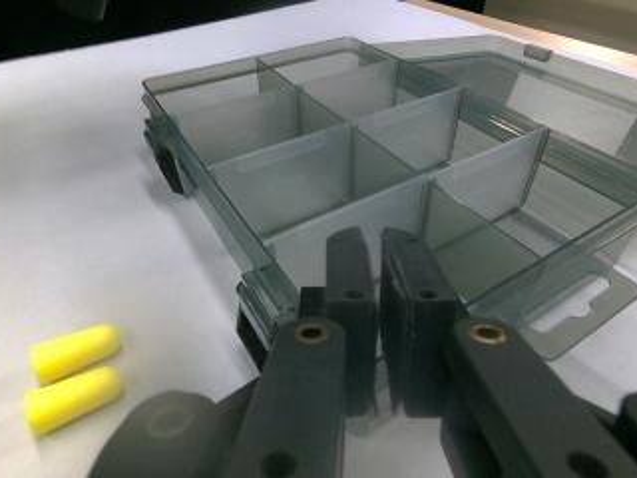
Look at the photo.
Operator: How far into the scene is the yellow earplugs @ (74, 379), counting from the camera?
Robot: approximately 5 in
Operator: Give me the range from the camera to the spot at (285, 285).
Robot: approximately 4 in
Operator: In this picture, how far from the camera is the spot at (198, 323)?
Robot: approximately 6 in
